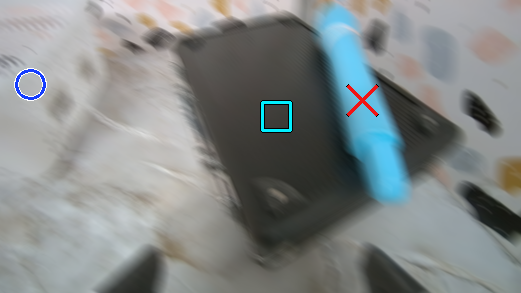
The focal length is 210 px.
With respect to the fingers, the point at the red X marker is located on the right.
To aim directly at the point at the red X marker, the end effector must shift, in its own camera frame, up.
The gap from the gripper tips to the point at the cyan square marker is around 11.7 cm.
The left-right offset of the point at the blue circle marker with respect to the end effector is 19.7 cm left.
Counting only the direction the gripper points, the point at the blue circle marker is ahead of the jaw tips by 11.0 cm.
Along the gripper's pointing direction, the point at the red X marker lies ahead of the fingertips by 9.2 cm.
